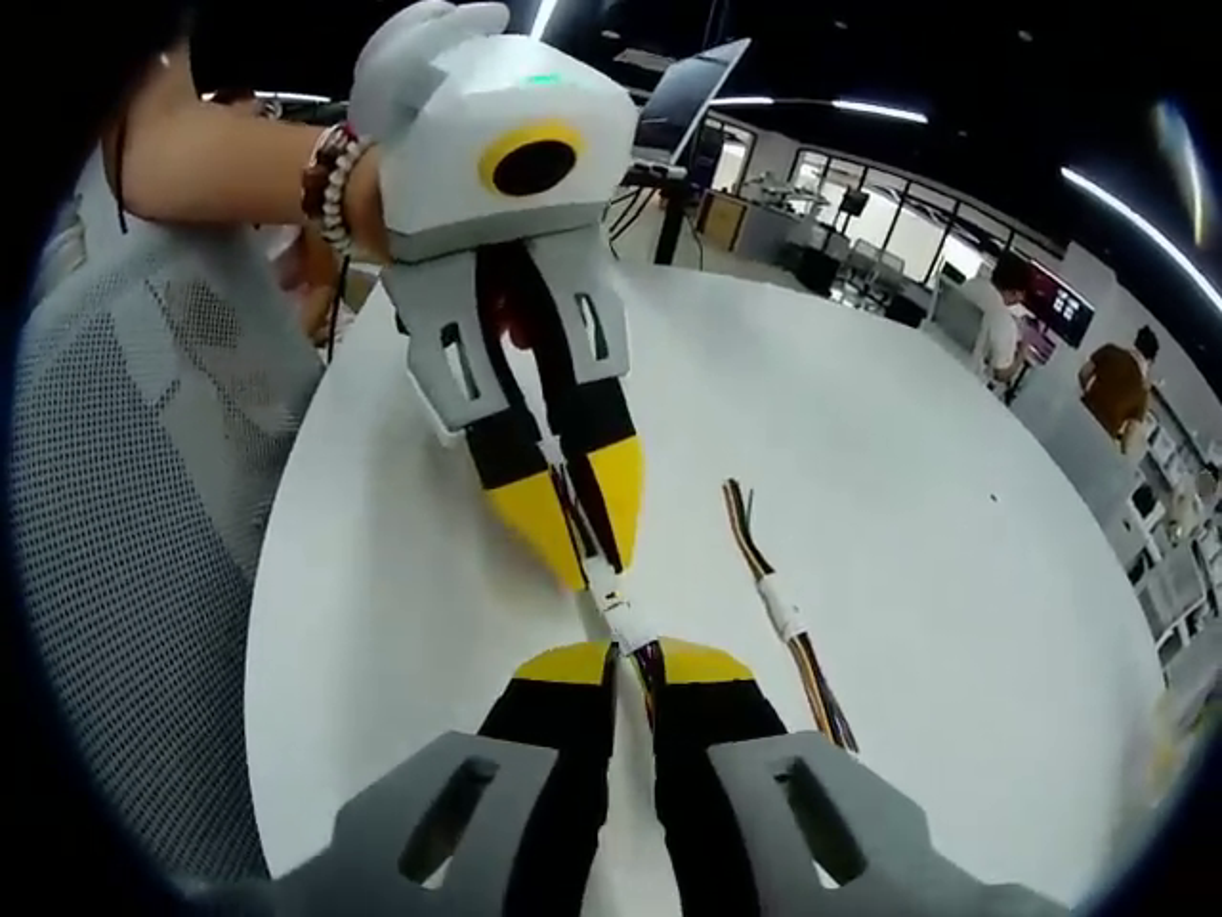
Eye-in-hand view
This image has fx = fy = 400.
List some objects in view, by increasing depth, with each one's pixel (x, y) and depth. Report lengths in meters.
- computer monitor: [854, 201], 3.286 m
- gray mesh chair: [886, 277], 3.865 m
- gray mesh chair: [862, 258], 3.943 m

